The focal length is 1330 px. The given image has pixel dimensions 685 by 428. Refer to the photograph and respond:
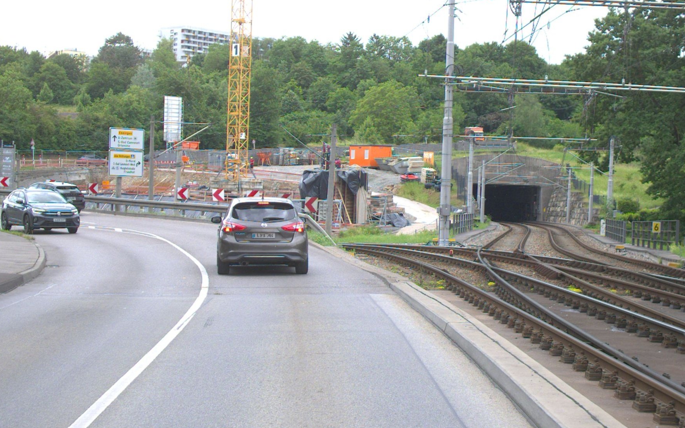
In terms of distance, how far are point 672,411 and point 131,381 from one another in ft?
14.2

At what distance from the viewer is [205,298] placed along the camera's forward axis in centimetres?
2006

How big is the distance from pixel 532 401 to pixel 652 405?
40.1 inches

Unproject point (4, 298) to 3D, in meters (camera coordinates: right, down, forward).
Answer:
(-4.89, 1.21, 19.20)

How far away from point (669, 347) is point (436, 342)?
2873 millimetres

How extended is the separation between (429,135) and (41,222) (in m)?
18.4

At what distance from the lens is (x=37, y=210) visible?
1788 inches

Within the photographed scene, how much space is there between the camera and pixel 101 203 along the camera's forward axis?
64.6 meters

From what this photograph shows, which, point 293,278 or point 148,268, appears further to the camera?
point 148,268

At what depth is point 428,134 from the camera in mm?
56627

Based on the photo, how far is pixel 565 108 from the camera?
165ft

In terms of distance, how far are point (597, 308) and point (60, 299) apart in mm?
7817

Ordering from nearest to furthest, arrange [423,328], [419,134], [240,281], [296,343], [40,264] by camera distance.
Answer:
[296,343], [423,328], [240,281], [40,264], [419,134]

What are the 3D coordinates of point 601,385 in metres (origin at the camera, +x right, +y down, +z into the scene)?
(2.27, 1.49, 11.64)

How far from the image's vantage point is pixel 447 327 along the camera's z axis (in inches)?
624

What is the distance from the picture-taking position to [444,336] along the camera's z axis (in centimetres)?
1485

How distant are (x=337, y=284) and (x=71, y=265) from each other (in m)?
8.28

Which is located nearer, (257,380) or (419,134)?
(257,380)

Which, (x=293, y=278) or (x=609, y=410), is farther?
(x=293, y=278)

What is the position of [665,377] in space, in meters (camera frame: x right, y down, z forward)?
(3.00, 1.51, 12.36)

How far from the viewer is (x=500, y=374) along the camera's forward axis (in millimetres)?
11366

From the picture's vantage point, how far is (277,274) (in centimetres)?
2601

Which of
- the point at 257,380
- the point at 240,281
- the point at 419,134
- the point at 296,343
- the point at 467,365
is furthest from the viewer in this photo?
the point at 419,134
